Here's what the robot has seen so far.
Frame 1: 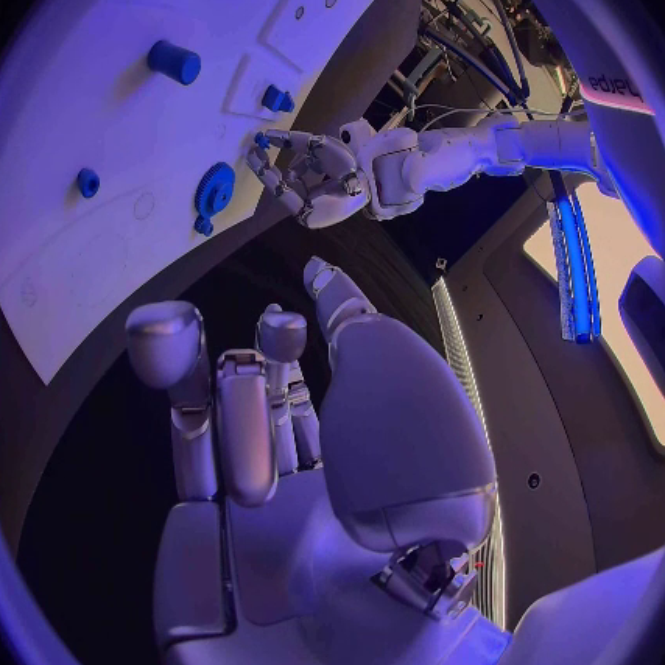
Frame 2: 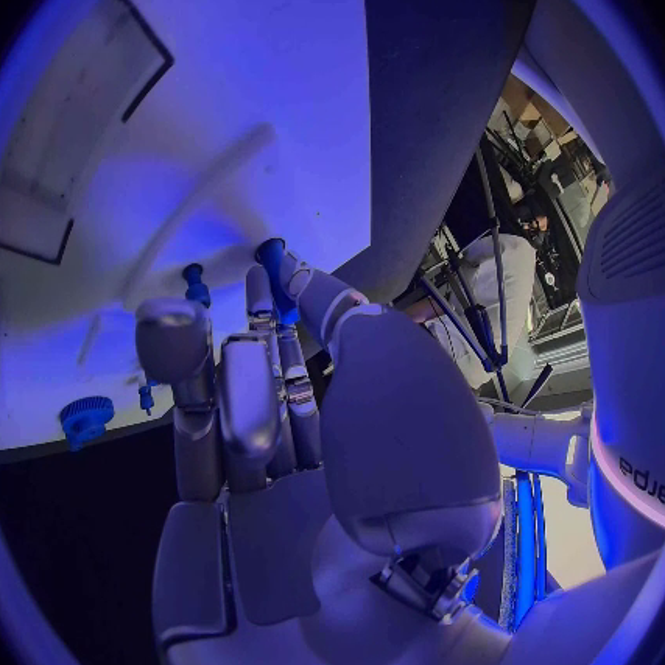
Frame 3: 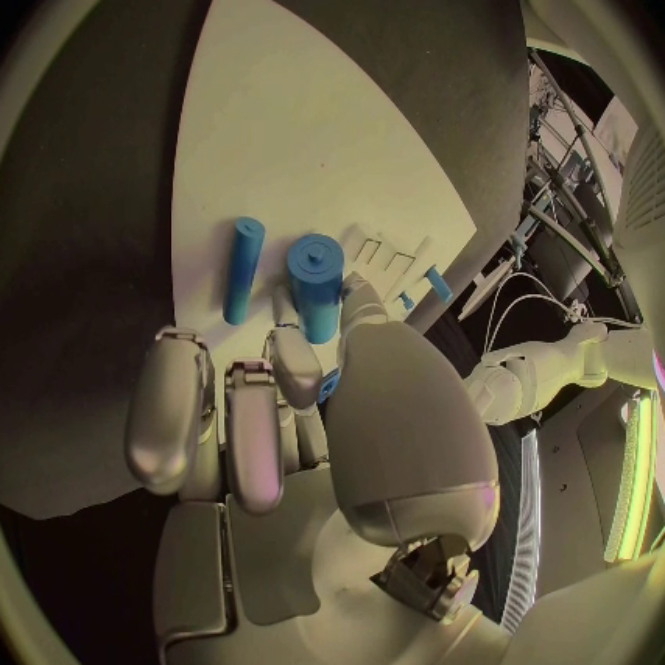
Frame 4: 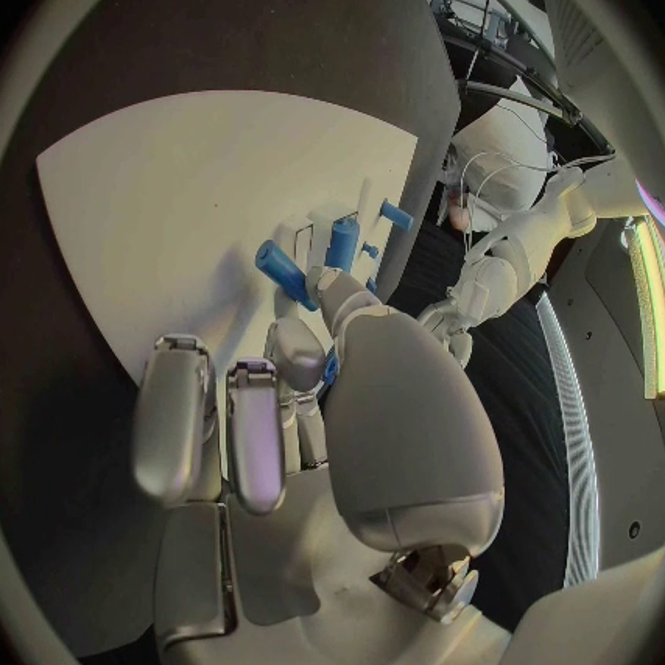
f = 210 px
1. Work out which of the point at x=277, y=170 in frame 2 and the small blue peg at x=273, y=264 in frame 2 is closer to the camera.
The point at x=277, y=170 in frame 2
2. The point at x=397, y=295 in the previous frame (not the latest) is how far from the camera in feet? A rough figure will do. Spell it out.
One foot
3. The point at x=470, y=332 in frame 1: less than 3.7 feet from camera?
No
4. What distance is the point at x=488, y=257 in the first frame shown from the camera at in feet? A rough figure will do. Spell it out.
Seven feet
